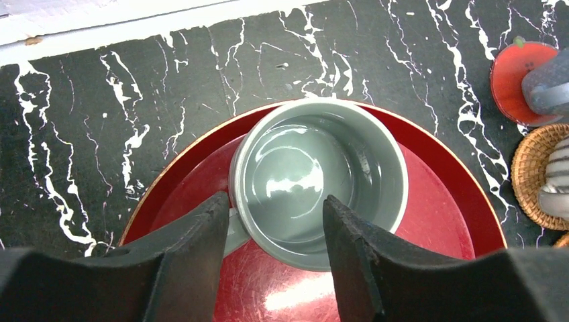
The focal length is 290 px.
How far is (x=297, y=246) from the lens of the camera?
6.54 inches

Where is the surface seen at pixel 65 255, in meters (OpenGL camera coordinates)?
(-0.157, -0.067, -0.210)

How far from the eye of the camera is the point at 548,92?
20.6 centimetres

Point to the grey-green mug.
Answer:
(322, 174)

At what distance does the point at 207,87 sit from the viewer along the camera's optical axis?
23.1cm

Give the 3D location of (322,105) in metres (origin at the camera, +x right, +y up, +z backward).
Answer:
(0.023, 0.030, -0.152)

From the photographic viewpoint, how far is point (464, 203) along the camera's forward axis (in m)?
0.241

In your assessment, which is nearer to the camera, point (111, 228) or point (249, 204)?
point (249, 204)

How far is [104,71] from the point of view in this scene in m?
0.222

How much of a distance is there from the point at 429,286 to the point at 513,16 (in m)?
0.338

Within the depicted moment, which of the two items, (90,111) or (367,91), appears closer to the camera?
(90,111)

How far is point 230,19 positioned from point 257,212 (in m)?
0.163

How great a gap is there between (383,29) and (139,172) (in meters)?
0.236

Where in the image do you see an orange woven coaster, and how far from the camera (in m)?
(537,174), 0.257 m

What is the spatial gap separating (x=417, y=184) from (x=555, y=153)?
0.377 feet

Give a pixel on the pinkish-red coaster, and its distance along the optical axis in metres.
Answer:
[513, 80], 0.265 metres

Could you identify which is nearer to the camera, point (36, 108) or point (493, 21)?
point (36, 108)

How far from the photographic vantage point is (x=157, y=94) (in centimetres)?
22.6

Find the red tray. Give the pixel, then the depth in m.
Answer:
[463,201], 0.241 m

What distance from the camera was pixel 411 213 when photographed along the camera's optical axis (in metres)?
0.243

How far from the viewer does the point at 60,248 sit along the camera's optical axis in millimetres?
210
